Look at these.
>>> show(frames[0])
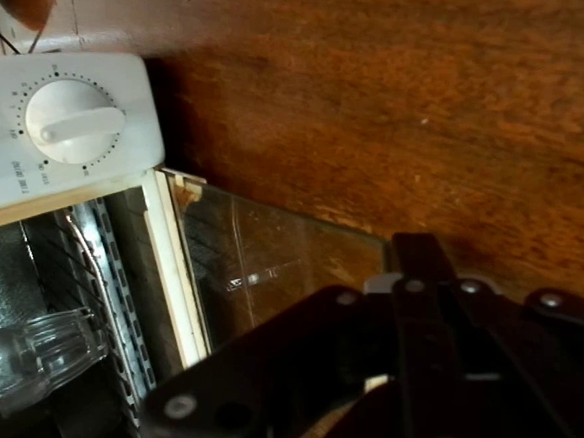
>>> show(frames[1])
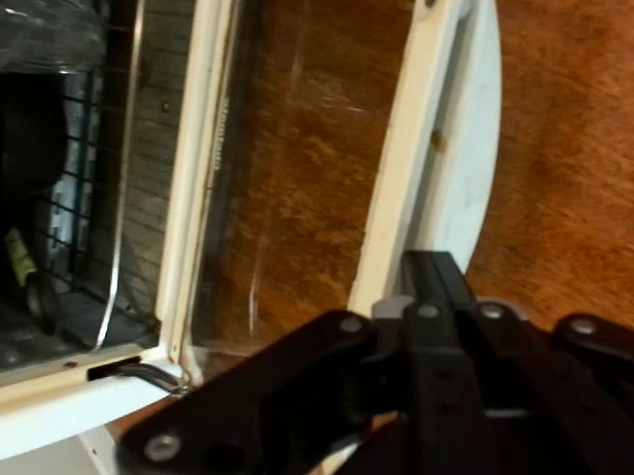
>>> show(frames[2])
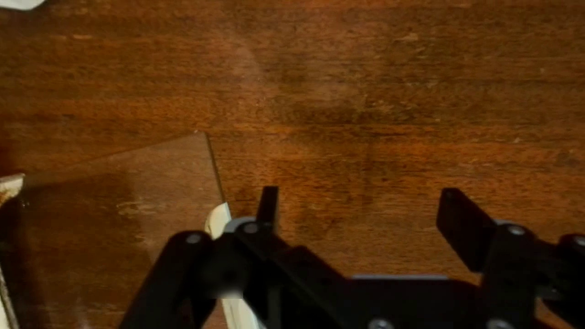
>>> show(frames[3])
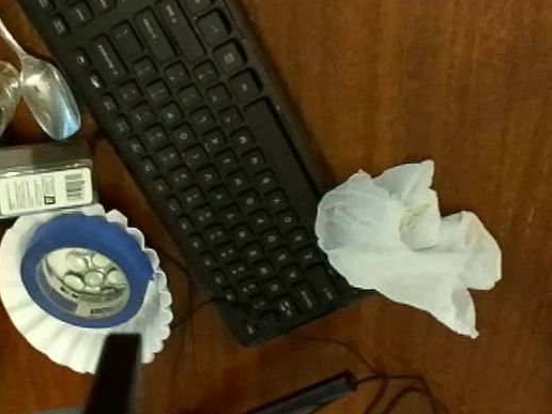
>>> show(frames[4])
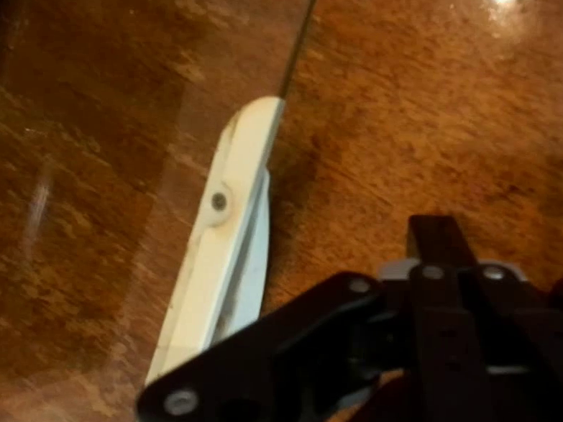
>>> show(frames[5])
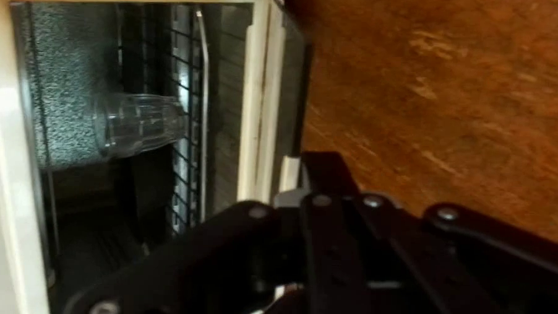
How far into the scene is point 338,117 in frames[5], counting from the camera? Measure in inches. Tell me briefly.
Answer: Close to 11.9 inches.
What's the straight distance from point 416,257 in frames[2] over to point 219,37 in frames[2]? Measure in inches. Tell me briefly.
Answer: approx 7.6 inches
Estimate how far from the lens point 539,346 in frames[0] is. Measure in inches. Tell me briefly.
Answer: 3.7 inches from the camera.
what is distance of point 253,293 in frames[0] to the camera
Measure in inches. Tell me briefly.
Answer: 11.1 inches or so.
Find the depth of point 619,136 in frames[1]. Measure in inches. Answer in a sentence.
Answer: The depth is 8.1 inches.
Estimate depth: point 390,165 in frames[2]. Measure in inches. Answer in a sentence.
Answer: I'd estimate 8.5 inches.
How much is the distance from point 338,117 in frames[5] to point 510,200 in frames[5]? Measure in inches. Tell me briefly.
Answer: Around 4.5 inches, point to point.
